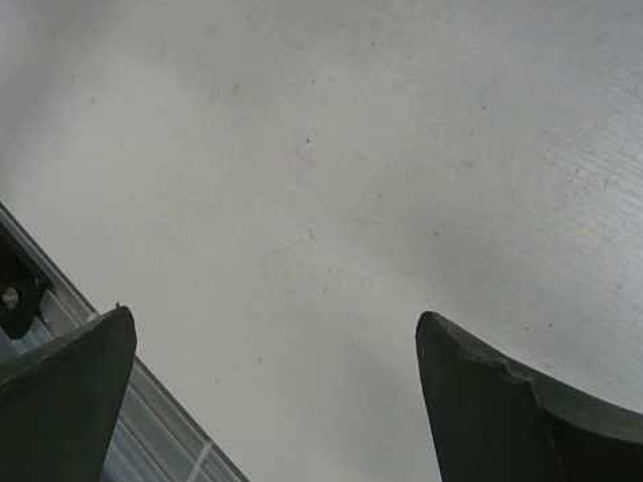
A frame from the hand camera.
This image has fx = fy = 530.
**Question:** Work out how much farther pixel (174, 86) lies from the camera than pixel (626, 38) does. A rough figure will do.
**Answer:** ~0.13 metres

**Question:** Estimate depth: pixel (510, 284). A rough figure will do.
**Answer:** ~0.26 metres

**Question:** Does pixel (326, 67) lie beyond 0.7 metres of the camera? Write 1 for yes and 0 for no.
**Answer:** 0

